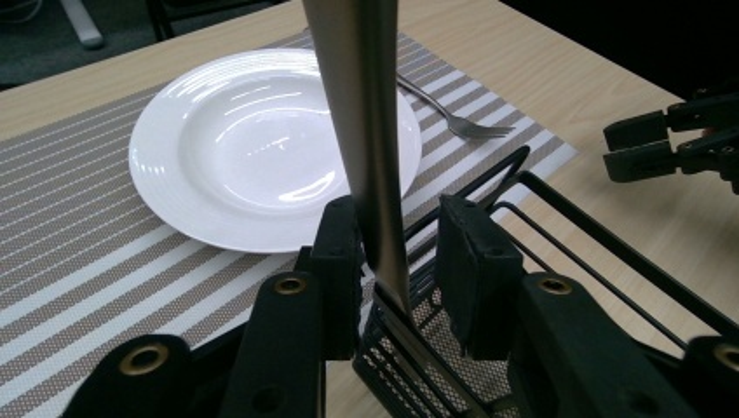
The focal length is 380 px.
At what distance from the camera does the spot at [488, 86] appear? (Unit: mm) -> 396 millimetres.
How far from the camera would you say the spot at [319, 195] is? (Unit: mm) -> 284 millimetres.
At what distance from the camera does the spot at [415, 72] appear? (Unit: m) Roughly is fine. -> 0.40 metres.
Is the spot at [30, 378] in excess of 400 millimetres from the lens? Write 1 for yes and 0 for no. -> 0
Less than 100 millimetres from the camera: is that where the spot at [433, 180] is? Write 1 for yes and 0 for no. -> 0
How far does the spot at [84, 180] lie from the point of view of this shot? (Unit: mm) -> 284 millimetres.
